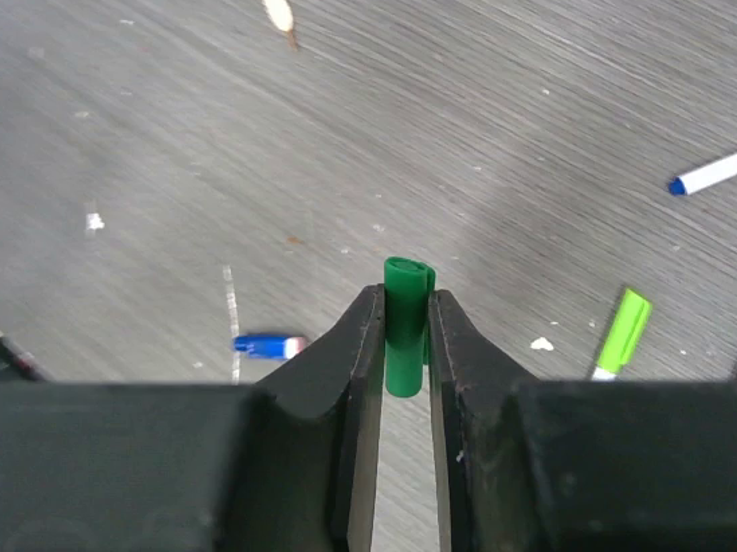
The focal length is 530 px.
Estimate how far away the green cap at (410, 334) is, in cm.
14.7
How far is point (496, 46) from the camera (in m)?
0.28
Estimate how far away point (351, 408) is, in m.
0.07
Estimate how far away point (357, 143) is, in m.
0.30
